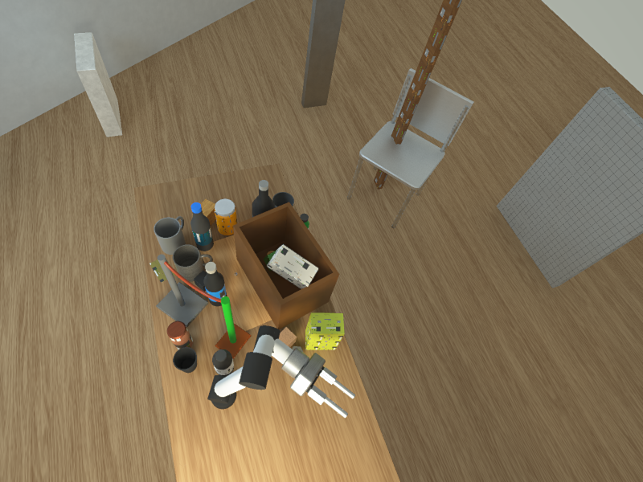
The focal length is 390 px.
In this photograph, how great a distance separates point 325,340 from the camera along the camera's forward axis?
1.160 m

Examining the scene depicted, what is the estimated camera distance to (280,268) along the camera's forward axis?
3.625ft

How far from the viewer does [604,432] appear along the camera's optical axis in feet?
7.103

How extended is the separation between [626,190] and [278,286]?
1.932 metres

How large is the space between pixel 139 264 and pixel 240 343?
4.559 ft

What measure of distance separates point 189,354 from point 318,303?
0.428 m

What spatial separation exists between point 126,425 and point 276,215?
1403 millimetres

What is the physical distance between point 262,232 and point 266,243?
0.293 feet

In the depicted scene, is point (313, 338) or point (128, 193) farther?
point (128, 193)

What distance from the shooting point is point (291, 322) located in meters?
1.280

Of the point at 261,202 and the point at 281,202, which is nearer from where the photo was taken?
the point at 261,202

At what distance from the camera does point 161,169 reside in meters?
2.693

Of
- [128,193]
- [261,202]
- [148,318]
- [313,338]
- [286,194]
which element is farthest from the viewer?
[128,193]

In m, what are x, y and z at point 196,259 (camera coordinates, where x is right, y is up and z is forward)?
(-0.433, -0.063, 1.335)

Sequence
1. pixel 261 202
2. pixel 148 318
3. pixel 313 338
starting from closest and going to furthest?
pixel 313 338 → pixel 261 202 → pixel 148 318

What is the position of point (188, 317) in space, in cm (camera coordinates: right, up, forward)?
(-42.5, -24.5, 123.0)

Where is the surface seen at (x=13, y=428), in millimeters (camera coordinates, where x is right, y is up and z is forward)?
(-1442, -878, 1803)

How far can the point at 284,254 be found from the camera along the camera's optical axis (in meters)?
1.114

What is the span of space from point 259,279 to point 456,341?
5.231 ft

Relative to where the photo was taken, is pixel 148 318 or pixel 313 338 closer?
pixel 313 338

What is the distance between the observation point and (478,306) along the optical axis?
247.1 centimetres

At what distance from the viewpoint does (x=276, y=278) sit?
1355mm

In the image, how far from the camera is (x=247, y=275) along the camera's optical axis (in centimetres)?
133.0
